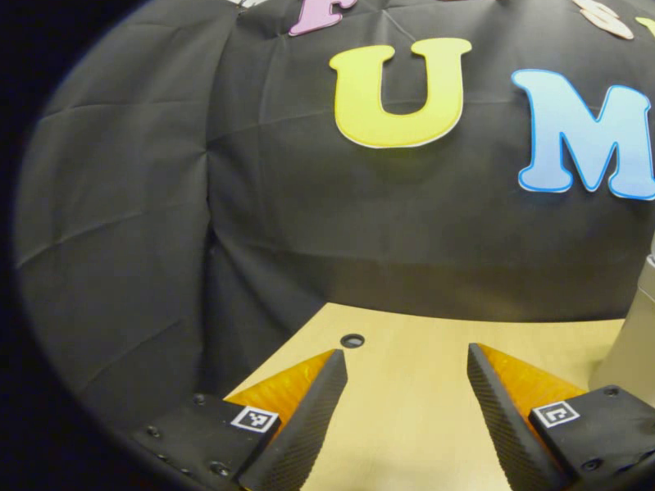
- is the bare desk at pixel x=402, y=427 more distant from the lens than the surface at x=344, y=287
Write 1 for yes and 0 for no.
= 0
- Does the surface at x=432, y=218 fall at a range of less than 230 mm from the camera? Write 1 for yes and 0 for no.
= 0
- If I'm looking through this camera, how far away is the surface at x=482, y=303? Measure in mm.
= 542
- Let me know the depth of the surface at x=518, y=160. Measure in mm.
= 407
